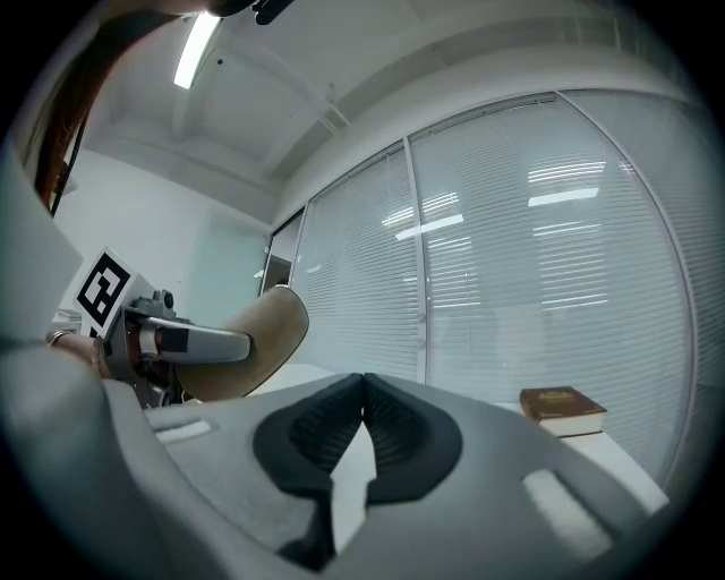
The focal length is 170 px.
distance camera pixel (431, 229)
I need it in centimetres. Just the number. 72
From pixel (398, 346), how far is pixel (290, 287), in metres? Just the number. 1.07
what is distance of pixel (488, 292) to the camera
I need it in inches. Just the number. 20
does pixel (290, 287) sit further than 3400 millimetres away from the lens no
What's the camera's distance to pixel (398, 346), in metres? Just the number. 0.68
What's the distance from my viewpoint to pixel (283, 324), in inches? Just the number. 7
